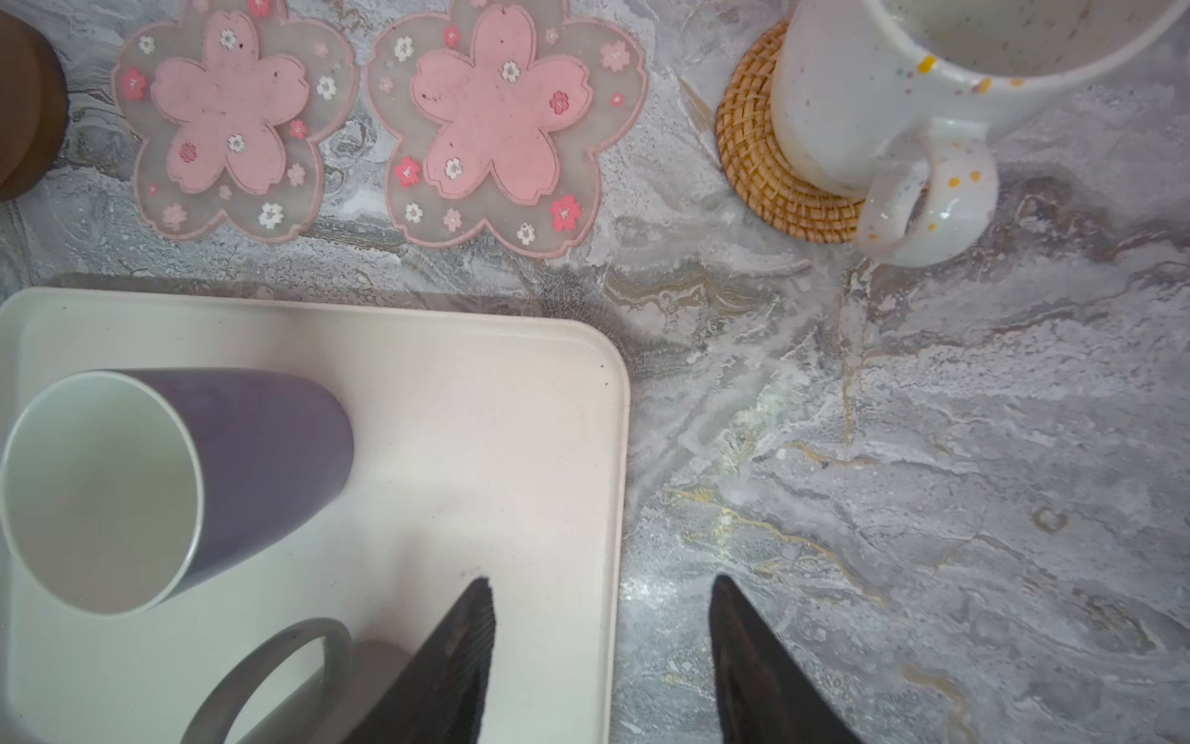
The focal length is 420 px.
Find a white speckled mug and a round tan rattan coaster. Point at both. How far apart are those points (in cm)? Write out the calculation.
White speckled mug: at (837, 109), depth ≈ 14.2 cm
Round tan rattan coaster: at (750, 162), depth ≈ 20.7 cm
Offset in the image plane ≈ 1.4 cm
Depth offset = 20.7 - 14.2 = 6.5 cm
Straight-line distance = √(offset in the image plane² + depth offset²) = √(1.4² + 6.5²) = 6.6 cm
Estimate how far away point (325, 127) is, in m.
0.236
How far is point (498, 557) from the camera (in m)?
0.226
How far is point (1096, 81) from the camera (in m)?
0.108
